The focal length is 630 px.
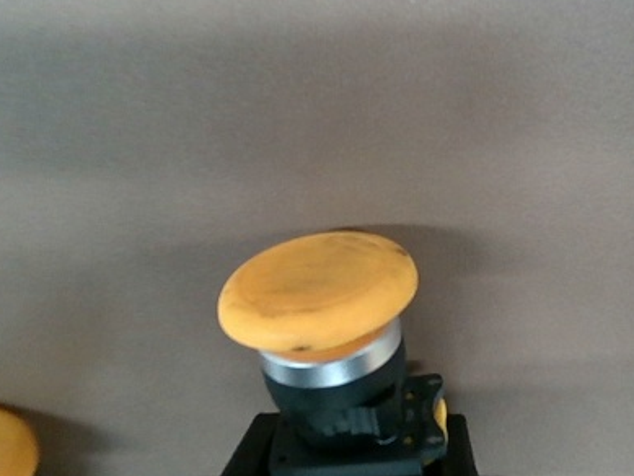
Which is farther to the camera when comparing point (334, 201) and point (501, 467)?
point (501, 467)

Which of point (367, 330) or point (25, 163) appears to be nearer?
point (367, 330)

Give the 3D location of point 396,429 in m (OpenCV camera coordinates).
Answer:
(0.017, 0.040, 0.133)

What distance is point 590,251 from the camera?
0.133 metres

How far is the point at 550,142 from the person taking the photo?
0.412 ft

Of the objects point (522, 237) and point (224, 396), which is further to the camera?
point (224, 396)

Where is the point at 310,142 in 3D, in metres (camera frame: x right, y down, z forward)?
(-0.001, -0.020, 0.135)

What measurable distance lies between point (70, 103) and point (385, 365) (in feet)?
0.283

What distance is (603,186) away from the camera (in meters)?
0.127

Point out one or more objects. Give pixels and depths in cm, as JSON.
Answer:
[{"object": "yellow-orange button", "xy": [318, 289], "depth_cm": 12.3}]

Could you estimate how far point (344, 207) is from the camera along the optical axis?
13.9 centimetres

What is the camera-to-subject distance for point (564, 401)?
0.150 m

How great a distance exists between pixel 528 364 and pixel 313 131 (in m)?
0.075

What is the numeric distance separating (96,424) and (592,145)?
0.467ft

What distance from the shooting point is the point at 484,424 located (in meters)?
0.156

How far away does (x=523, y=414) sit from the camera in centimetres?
15.3

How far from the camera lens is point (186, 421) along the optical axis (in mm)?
170

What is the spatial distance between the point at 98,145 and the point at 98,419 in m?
0.075
